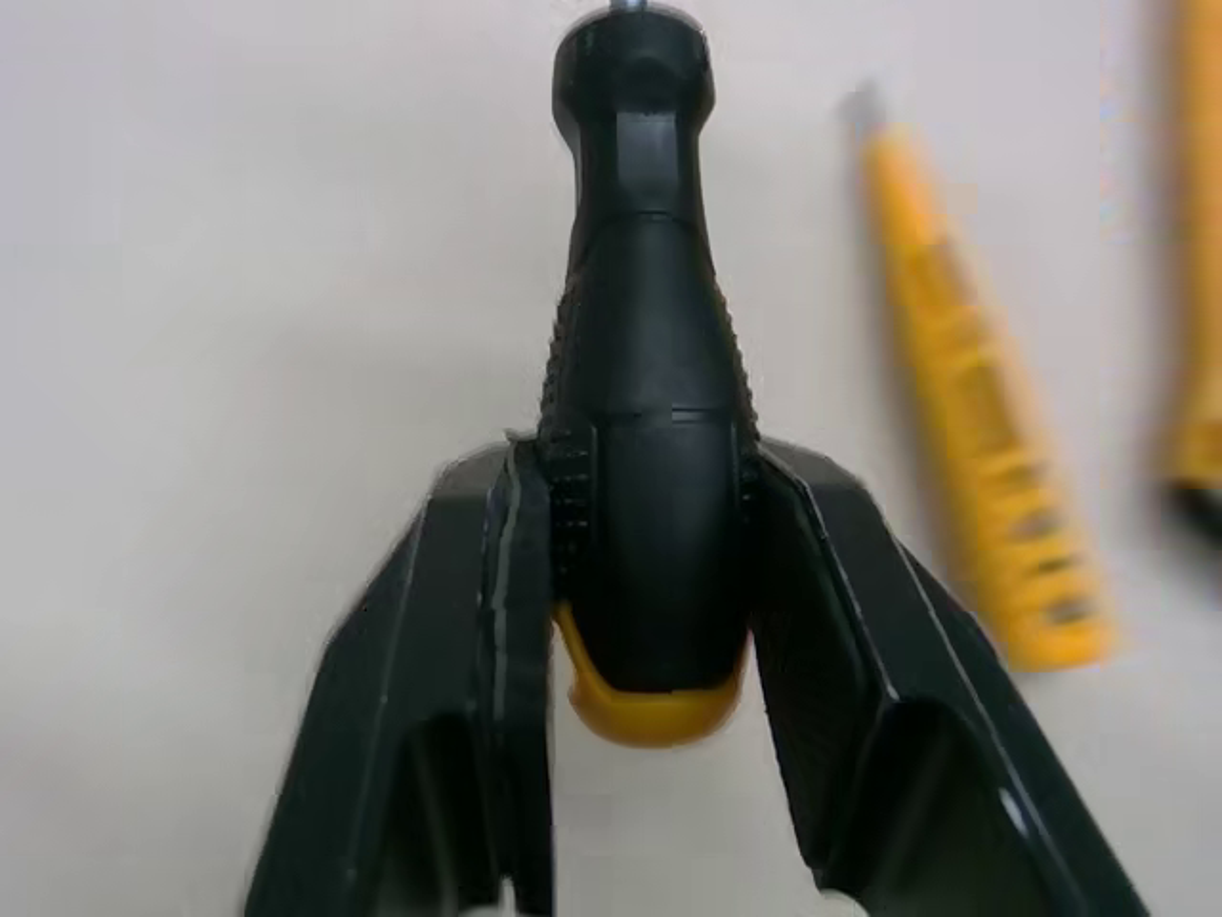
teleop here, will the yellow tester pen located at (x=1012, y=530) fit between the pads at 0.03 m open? Yes
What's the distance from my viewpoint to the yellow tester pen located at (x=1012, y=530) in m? 0.128 m
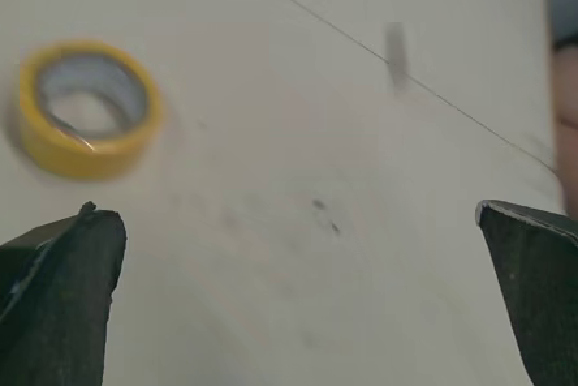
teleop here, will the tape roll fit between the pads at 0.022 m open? No
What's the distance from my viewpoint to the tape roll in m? 0.182 m
